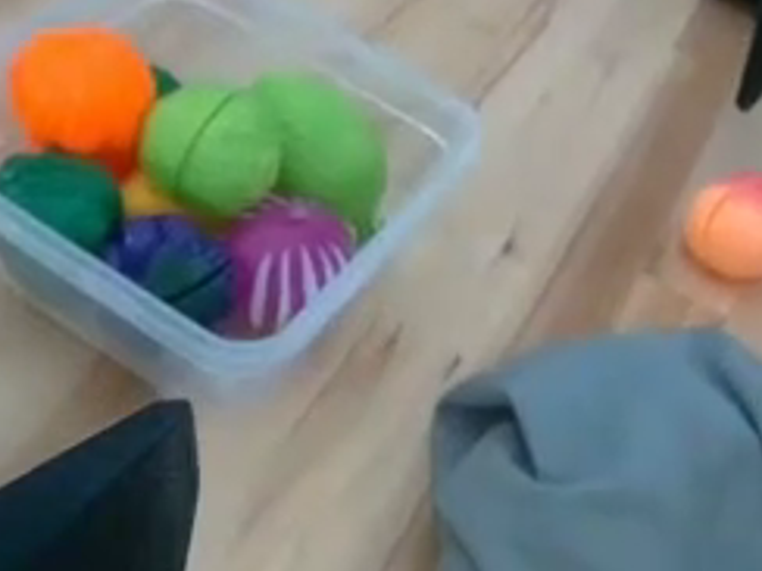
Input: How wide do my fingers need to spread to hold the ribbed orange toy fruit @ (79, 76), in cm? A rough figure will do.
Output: ~5 centimetres
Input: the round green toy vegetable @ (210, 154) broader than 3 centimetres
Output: yep
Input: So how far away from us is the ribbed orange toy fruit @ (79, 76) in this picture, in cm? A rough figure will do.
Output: ~36 centimetres
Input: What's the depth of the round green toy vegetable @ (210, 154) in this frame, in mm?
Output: ~361 millimetres
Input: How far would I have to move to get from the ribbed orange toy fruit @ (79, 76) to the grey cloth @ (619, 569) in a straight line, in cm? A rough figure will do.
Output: ~25 centimetres
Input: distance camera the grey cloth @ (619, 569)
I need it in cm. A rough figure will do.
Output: ~32 centimetres
